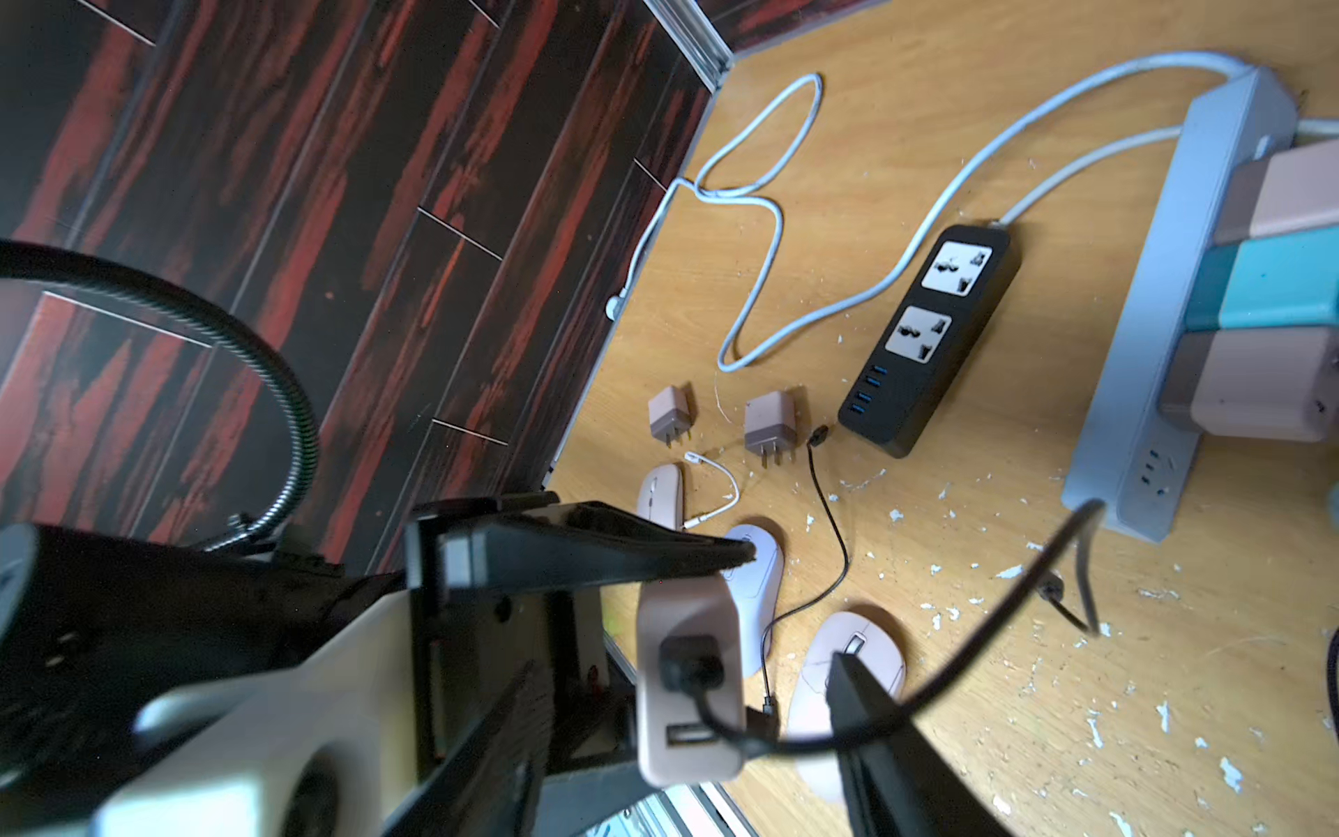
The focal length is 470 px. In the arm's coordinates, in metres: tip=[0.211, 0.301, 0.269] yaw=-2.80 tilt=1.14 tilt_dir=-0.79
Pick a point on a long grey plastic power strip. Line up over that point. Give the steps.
Long grey plastic power strip: pixel (1174, 290)
Where the gripper would land: (1003, 690)
Offset right in the image ~ 0.130 m
Offset up in the image ~ 0.165 m
Image right, in the arm's axes = (cos(yaw), sin(yaw)) = (cos(-2.80), sin(-2.80)) = (-0.942, -0.335)
Image up, in the arm's axes = (-sin(yaw), cos(yaw)) = (0.335, -0.942)
Move = offset right * image right + offset up * image up = 0.130 * (-0.942, -0.335) + 0.165 * (0.335, -0.942) = (-0.067, -0.199) m
Goal = tip + move = (0.211, 0.301) + (-0.067, -0.199) = (0.144, 0.102) m
Length of the move = sqrt((-0.067)**2 + (-0.199)**2) = 0.210 m
Lined up to begin with (within 0.02 m)? 0.210 >= 0.02, so no
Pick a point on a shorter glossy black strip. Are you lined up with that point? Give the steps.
Shorter glossy black strip: pixel (928, 340)
Where the gripper would land: (1003, 690)
Offset right in the image ~ 0.017 m (as if seen from straight overhead; perspective puts the point's pixel left of the landing spot)
Offset up in the image ~ 0.199 m
Image right, in the arm's axes = (cos(yaw), sin(yaw)) = (cos(-2.80), sin(-2.80)) = (-0.942, -0.335)
Image up, in the arm's axes = (-sin(yaw), cos(yaw)) = (0.335, -0.942)
Move = offset right * image right + offset up * image up = 0.017 * (-0.942, -0.335) + 0.199 * (0.335, -0.942) = (0.051, -0.193) m
Goal = tip + move = (0.211, 0.301) + (0.051, -0.193) = (0.262, 0.108) m
Length of the move = sqrt(0.051**2 + (-0.193)**2) = 0.200 m
Lined up (within 0.02 m)? 0.200 >= 0.02, so no
